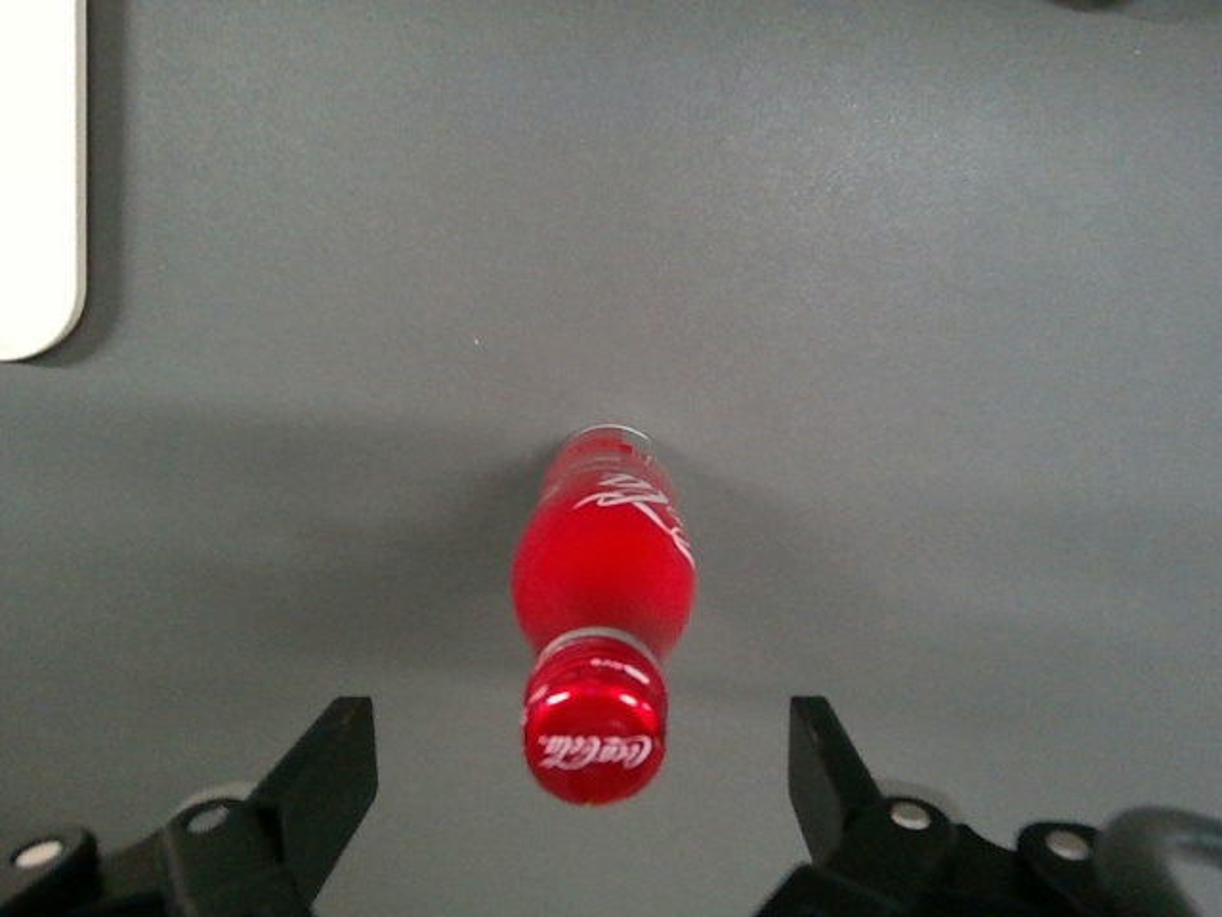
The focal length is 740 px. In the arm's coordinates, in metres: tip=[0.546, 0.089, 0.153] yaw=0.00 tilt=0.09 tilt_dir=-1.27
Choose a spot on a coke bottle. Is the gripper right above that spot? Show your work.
Coke bottle: pixel (600, 574)
Going straight down, the gripper lands at: (573, 712)
Gap right in the picture ≈ 0.006 m
Gap up in the picture ≈ 0.023 m
Picture right, in the arm's axes = (cos(yaw), sin(yaw)) = (cos(0.00), sin(0.00)) = (1.000, 0.000)
Picture up, in the arm's axes = (-sin(yaw), cos(yaw)) = (0.000, 1.000)
Move = gap right · picture right + gap up · picture up = 0.006 · (1.000, 0.000) + 0.023 · (0.000, 1.000) = (0.006, 0.023) m
Target = tip + move = (0.546, 0.089) + (0.006, 0.023) = (0.552, 0.112) m
Length of the move = √(0.006² + 0.023²) = 0.024 m
Lined up (within 0.02 m)? 0.024 ≥ 0.02, so no
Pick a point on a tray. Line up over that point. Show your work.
Tray: pixel (39, 172)
Going straight down, the gripper lands at: (573, 712)
Gap right in the picture ≈ -0.205 m
Gap up in the picture ≈ 0.138 m
Picture right, in the arm's axes = (cos(yaw), sin(yaw)) = (cos(0.00), sin(0.00)) = (1.000, 0.000)
Picture up, in the arm's axes = (-sin(yaw), cos(yaw)) = (0.000, 1.000)
Move = gap right · picture right + gap up · picture up = -0.205 · (1.000, 0.000) + 0.138 · (0.000, 1.000) = (-0.205, 0.138) m
Target = tip + move = (0.546, 0.089) + (-0.205, 0.138) = (0.341, 0.227) m
Length of the move = √((-0.205)² + 0.138²) = 0.247 m
Lined up to begin with (within 0.02 m)? 0.247 ≥ 0.02, so no
